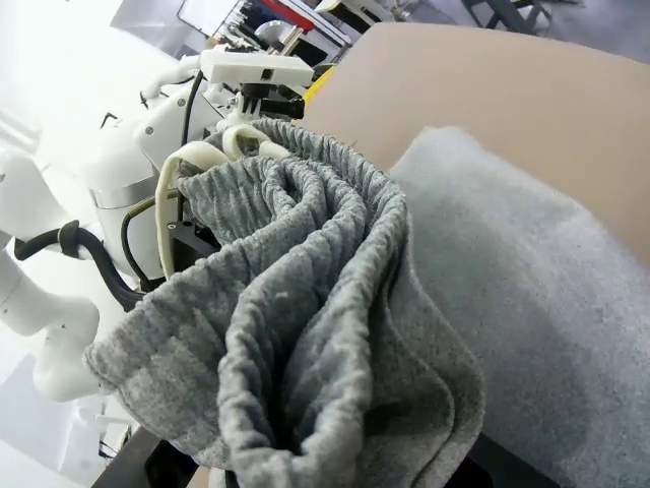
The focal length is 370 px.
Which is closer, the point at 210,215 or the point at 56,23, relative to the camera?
the point at 210,215

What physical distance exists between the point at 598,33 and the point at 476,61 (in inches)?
64.57

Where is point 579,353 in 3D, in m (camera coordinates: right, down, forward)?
(0.094, 0.037, 0.110)

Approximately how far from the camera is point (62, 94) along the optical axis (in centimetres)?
282.3

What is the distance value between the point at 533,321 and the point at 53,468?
996mm

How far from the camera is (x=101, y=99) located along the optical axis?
117.21 inches

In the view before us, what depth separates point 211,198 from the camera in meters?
0.158

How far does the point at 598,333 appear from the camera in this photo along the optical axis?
107mm

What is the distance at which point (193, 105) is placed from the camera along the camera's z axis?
0.814ft

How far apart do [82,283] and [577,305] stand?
354.4 centimetres

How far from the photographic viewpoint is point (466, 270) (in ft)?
0.581

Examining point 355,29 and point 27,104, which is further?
point 355,29

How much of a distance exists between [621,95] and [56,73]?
13.835 feet

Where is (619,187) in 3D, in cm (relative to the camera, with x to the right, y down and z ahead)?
(12.6, -2.8, 12.0)

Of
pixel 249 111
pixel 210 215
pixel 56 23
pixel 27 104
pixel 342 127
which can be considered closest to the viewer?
pixel 210 215

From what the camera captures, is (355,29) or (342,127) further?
(355,29)

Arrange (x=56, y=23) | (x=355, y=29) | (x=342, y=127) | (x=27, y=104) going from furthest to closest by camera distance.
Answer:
(x=355, y=29) → (x=27, y=104) → (x=56, y=23) → (x=342, y=127)

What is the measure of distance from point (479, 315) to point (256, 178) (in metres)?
0.118

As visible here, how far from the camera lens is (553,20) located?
1.397 meters

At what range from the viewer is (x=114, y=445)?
891 mm

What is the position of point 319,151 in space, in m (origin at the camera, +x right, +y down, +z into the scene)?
(-0.003, -0.046, 0.162)

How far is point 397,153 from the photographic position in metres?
0.291
